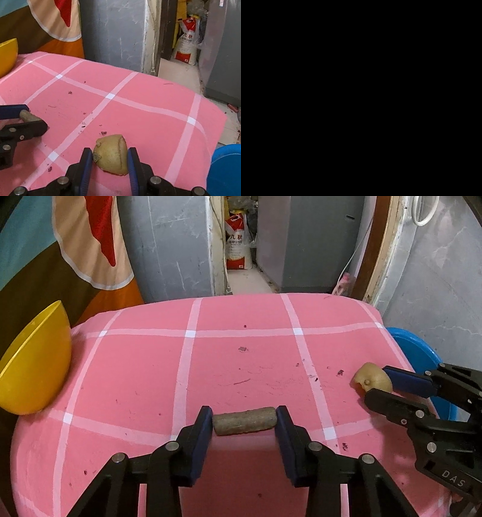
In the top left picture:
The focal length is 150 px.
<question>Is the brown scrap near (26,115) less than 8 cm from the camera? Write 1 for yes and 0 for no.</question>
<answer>0</answer>
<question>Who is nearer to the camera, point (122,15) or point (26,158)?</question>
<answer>point (26,158)</answer>
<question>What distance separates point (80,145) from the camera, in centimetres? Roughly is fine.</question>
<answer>13</answer>
